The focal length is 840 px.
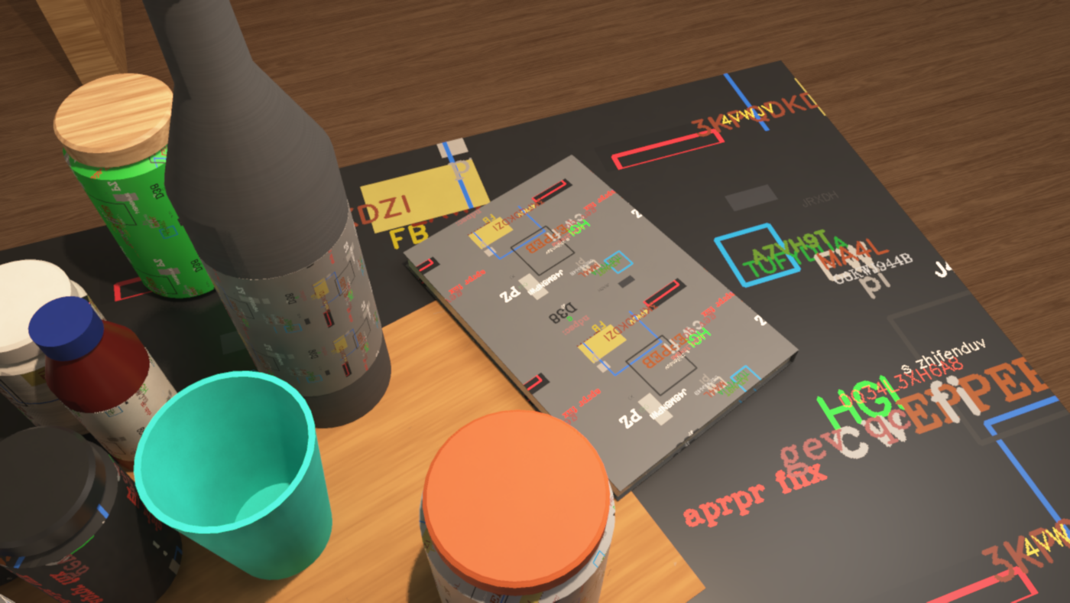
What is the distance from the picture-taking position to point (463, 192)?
2.047 ft

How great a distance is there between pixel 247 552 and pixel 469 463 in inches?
4.78

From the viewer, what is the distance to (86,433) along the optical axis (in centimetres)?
50.1

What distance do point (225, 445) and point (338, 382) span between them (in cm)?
6.8

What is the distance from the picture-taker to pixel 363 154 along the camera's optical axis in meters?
1.65

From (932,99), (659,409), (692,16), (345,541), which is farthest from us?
(692,16)

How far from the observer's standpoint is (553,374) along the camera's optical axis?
514 mm

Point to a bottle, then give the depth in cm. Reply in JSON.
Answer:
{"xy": [99, 373], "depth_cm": 42.0}

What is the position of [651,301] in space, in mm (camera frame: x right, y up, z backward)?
(76, 0, -546)

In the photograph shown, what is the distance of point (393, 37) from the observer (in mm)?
1859

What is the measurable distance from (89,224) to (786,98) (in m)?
1.34

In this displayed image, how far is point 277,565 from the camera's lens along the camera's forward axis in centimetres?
43.1

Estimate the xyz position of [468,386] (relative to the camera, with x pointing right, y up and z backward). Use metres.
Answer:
(-0.042, -0.053, -0.526)

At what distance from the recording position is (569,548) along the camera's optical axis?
0.35 metres

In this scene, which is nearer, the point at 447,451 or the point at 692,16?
the point at 447,451

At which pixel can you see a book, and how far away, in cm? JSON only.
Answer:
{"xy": [600, 318], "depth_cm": 53.8}

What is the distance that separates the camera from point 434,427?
1.671 feet

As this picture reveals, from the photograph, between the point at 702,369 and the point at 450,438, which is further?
the point at 702,369

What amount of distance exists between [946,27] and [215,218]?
6.372 ft
